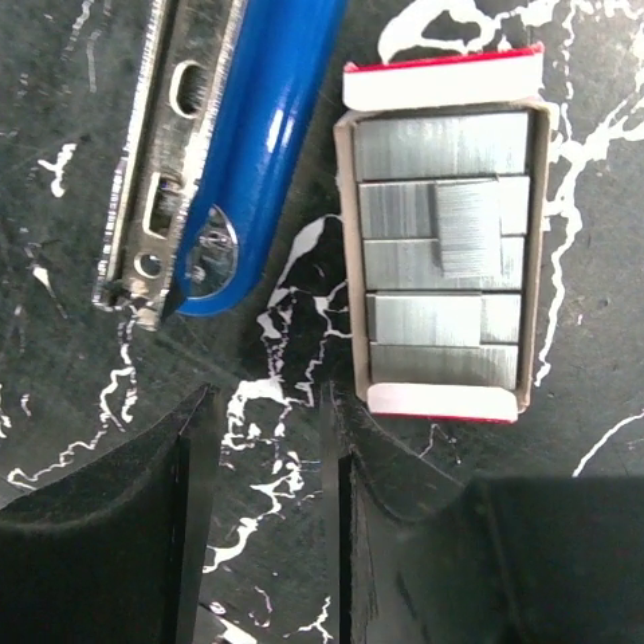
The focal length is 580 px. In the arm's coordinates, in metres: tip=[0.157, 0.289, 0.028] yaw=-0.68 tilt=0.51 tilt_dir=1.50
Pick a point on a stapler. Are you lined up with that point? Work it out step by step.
Stapler: at (235, 52)
Going straight down, the gripper lands at: (285, 367)
Offset right in the picture ≈ 0.000 m
Offset up in the picture ≈ 0.080 m
Picture right, in the arm's axes = (cos(yaw), sin(yaw)) = (cos(-0.68), sin(-0.68)) = (0.778, -0.629)
Picture up, in the arm's axes = (-sin(yaw), cos(yaw)) = (0.629, 0.778)
Move = offset right * picture right + offset up * picture up = 0.000 * (0.778, -0.629) + 0.080 * (0.629, 0.778) = (0.050, 0.062) m
Goal = tip + move = (0.157, 0.289) + (0.050, 0.062) = (0.207, 0.351) m
Length of the move = sqrt(0.050^2 + 0.062^2) = 0.080 m
Lined up (within 0.02 m)? 0.080 >= 0.02, so no
